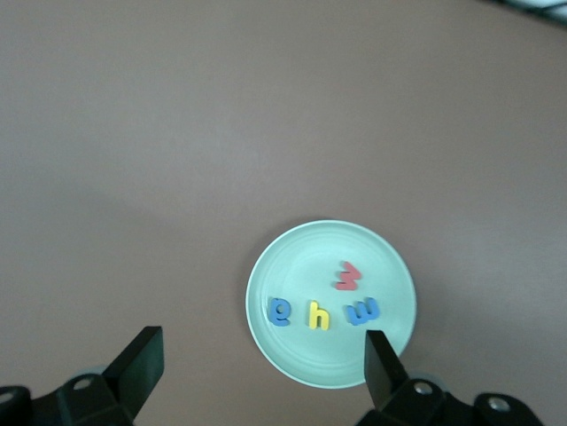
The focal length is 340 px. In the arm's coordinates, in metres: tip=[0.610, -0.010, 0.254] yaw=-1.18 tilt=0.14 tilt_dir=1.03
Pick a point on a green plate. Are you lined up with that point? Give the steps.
Green plate: pixel (301, 257)
Spot straight below the gripper: (296, 270)
Error right in the picture ≈ 0.006 m
Error up in the picture ≈ 0.016 m
Picture right, in the arm's axes = (cos(yaw), sin(yaw)) = (cos(-1.18), sin(-1.18)) = (0.381, -0.925)
Picture up, in the arm's axes = (-sin(yaw), cos(yaw)) = (0.925, 0.381)
Move = error right × picture right + error up × picture up = 0.006 × (0.381, -0.925) + 0.016 × (0.925, 0.381) = (0.017, 0.001) m
Target = tip + move = (0.610, -0.010) + (0.017, 0.001) = (0.627, -0.009) m
Distance to move = √(0.017² + 0.001²) = 0.017 m
Lined up (within 0.02 m)? 0.017 < 0.02, so yes
